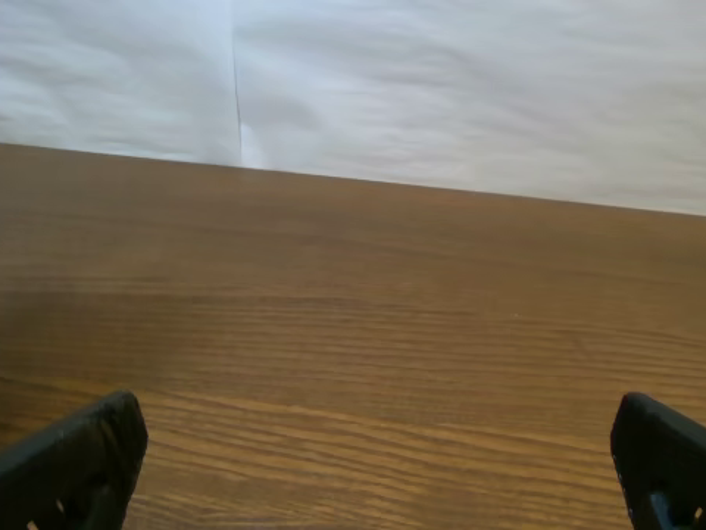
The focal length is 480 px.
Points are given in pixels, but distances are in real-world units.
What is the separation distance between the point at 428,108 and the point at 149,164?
1.204 feet

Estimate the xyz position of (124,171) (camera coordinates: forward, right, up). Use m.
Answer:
(0.621, -0.286, 0.117)

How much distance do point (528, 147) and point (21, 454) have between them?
59.8 cm

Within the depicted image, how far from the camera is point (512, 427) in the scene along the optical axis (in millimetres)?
307

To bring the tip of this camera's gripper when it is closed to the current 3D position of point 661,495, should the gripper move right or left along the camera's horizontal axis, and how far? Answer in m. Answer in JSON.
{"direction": "right", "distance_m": 0.048}

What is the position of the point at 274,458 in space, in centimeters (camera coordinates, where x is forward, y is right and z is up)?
(28.2, -4.5, -11.3)

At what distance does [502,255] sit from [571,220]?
14.0 centimetres

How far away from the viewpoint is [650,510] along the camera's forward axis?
82mm

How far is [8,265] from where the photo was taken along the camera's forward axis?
43.8 cm

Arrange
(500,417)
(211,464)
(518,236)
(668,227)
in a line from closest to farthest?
(211,464), (500,417), (518,236), (668,227)

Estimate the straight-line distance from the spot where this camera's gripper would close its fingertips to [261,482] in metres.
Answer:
0.20

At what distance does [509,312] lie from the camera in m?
0.41

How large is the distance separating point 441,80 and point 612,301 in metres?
0.31

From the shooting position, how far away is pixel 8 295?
40.4 centimetres

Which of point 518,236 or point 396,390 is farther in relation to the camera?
point 518,236

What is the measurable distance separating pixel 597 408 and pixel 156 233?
427 millimetres

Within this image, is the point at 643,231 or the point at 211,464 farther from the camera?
the point at 643,231

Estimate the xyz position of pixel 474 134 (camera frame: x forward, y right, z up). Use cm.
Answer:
(58.4, 15.0, 15.9)

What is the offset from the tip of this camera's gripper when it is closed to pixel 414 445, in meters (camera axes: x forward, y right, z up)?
(0.194, 0.032, -0.079)

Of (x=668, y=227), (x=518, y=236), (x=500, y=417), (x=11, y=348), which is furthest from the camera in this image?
(x=668, y=227)

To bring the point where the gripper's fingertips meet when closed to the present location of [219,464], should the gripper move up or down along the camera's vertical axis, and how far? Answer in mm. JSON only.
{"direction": "down", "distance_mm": 82}

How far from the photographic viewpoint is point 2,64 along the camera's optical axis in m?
0.62

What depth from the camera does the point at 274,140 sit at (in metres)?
0.62

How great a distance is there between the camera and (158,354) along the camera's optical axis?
35.3 cm

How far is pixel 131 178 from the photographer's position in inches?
23.81

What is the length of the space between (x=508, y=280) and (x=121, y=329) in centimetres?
33.6

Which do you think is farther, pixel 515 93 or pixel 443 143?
pixel 443 143
